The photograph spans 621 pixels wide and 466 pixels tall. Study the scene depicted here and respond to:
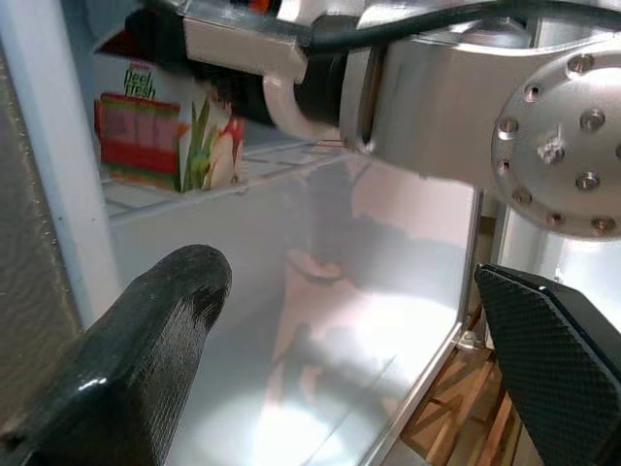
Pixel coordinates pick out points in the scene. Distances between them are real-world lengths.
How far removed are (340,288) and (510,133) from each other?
0.38 meters

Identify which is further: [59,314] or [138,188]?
[138,188]

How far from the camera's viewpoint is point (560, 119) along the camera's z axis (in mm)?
104

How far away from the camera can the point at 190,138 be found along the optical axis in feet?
0.71

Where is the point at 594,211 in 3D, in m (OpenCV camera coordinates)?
(0.080, -0.006, 0.110)

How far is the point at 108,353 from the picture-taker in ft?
0.19

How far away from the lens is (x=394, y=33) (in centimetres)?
11.1

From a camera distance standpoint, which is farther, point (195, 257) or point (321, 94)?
point (321, 94)

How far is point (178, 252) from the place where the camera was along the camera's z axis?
0.287ft

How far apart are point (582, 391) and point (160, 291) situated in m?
0.07

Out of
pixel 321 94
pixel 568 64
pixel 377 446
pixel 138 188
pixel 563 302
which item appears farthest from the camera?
pixel 377 446

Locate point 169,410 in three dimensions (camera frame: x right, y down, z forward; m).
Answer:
(-0.025, 0.032, 0.070)

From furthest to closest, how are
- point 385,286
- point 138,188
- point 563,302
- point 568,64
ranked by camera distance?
point 385,286 > point 138,188 > point 568,64 > point 563,302

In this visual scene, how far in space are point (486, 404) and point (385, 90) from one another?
1.129 ft

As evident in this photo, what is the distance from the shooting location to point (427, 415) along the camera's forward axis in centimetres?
35.4

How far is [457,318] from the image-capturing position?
425 mm

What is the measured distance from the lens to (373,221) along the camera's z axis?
1.480ft

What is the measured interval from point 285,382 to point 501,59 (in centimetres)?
30.1

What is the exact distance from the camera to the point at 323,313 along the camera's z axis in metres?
0.44

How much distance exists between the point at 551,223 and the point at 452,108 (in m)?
0.05

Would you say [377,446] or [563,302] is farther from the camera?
[377,446]

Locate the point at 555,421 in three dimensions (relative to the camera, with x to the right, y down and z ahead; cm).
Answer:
(4.3, 3.4, 7.0)

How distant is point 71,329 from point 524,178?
5.03 inches
